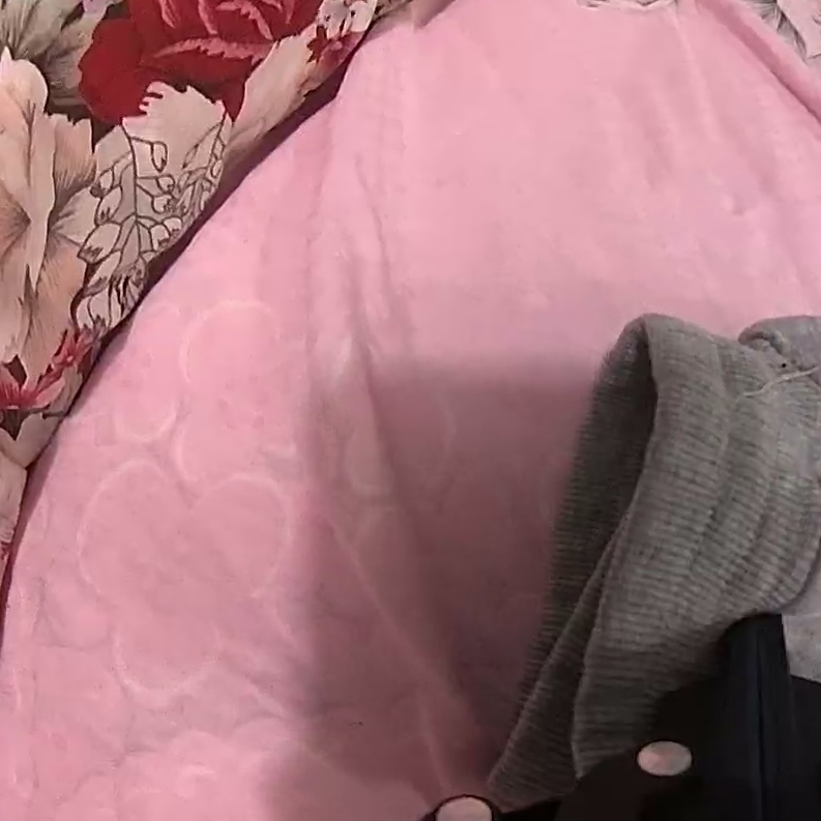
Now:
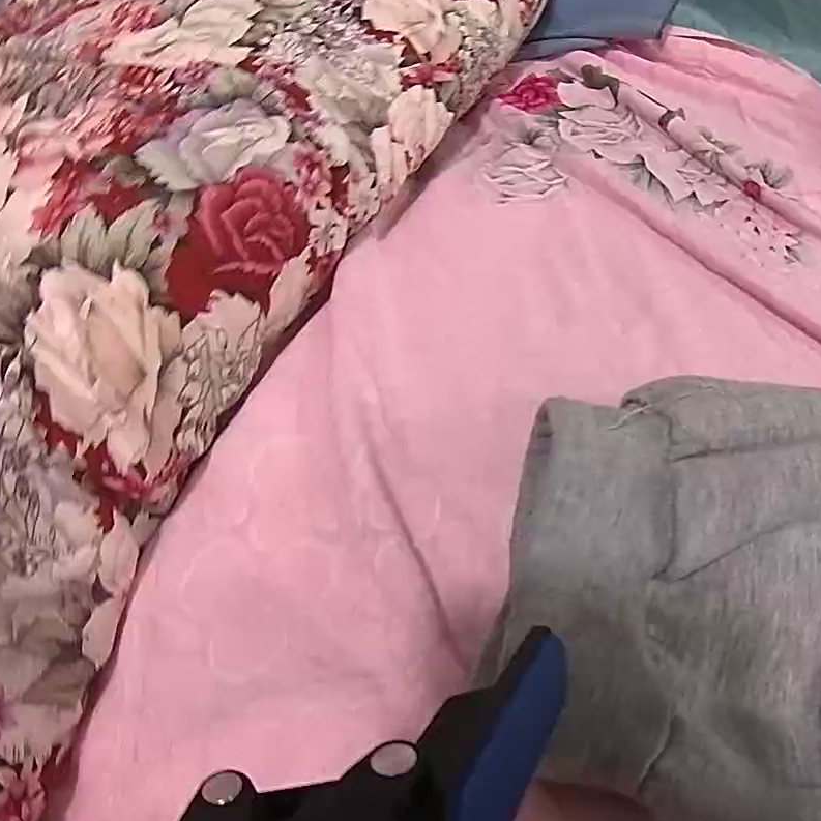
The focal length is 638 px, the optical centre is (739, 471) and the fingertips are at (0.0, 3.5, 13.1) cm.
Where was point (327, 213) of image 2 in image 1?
out of view
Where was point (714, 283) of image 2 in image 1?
out of view
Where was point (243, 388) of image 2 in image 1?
[189, 222]
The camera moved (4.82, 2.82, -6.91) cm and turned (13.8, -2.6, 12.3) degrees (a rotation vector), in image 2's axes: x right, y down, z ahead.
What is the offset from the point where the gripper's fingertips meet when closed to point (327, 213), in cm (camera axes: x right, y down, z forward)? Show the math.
Same point in image 1: out of view, so can't triangulate
Depth by eye: about 23.0 cm
Right of the camera: about -18.9 cm
Down from the camera: about -11.8 cm
Offset = (right, down, depth) - fingertips = (-18.9, -11.8, 23.0) - (0.0, 3.5, 13.1) = (-18.9, -15.3, 9.9) cm
Between the fingers? no
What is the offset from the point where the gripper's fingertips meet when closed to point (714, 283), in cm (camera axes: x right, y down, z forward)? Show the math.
Same point in image 1: out of view, so can't triangulate
Depth by eye: about 32.4 cm
Right of the camera: about -1.3 cm
Down from the camera: about -9.9 cm
Offset = (right, down, depth) - fingertips = (-1.3, -9.9, 32.4) - (0.0, 3.5, 13.1) = (-1.3, -13.4, 19.3) cm
Between the fingers? no
